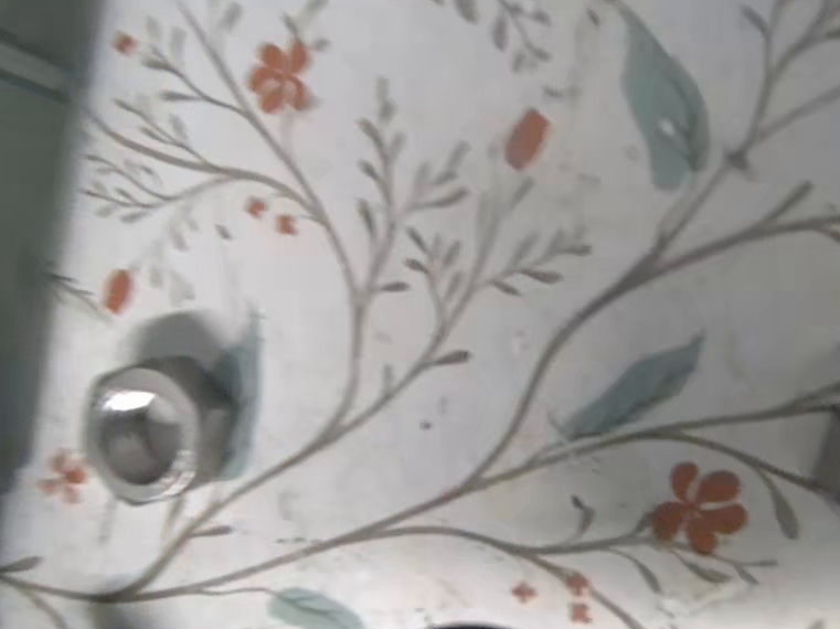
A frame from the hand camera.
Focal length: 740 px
Operator: open gripper how much for the round silver nut @ (155, 407)?
Robot: Around 27 mm.
